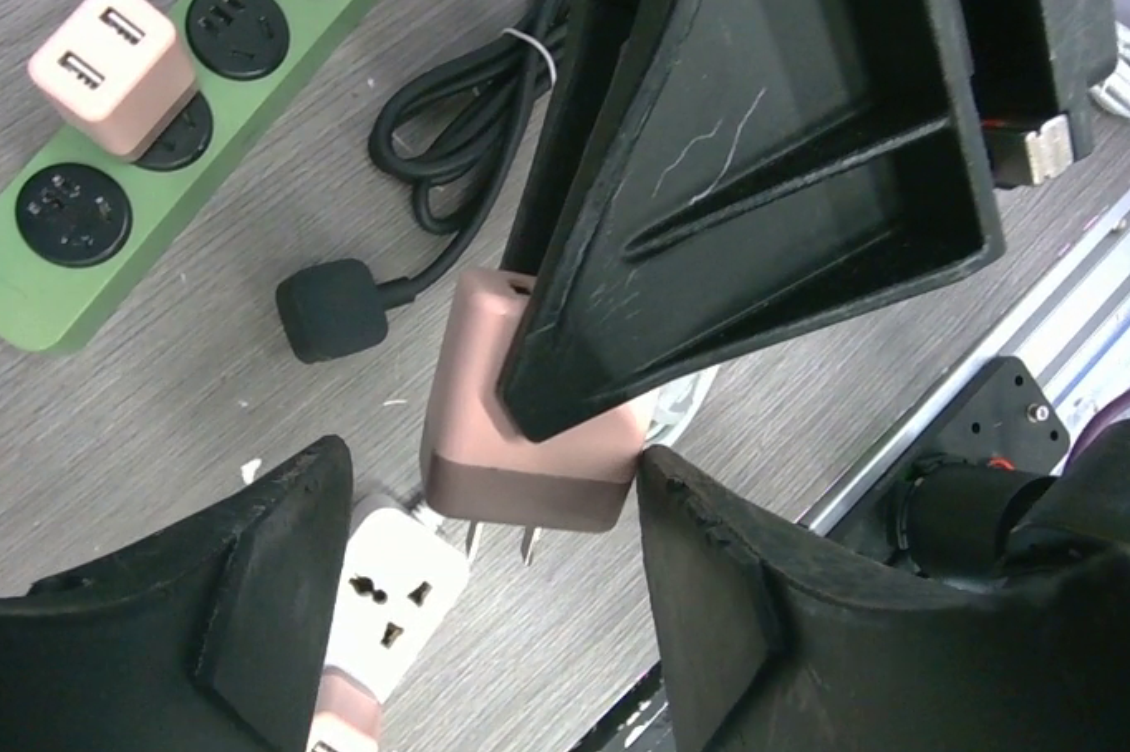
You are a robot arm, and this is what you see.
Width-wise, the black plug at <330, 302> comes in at 0.04 metres.
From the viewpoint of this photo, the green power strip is 0.24 metres away.
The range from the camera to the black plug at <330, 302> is 0.26 metres.
